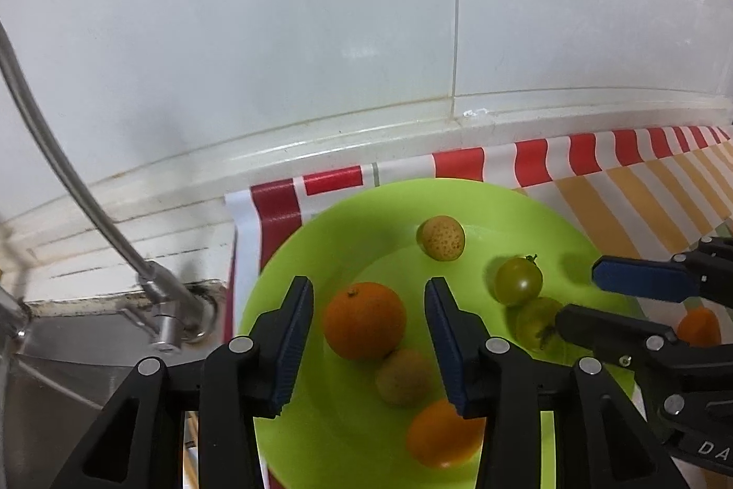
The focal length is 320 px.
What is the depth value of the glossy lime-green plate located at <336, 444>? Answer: 0.117 meters.
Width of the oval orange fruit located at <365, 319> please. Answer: 0.038 meters.
